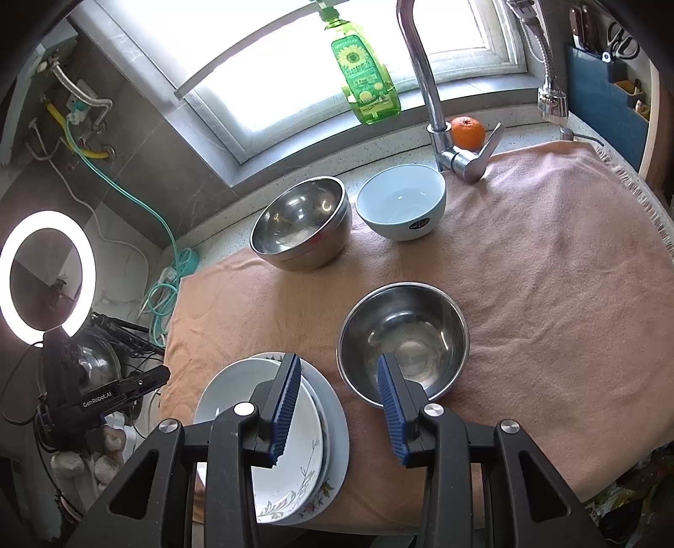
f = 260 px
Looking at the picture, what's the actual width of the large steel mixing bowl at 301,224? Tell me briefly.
12.5 cm wide.

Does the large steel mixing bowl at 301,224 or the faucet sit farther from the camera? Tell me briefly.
The large steel mixing bowl is deeper.

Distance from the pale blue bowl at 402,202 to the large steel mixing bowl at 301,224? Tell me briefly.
Close to 14.9 cm.

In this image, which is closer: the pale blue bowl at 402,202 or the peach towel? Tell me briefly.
Closer: the peach towel

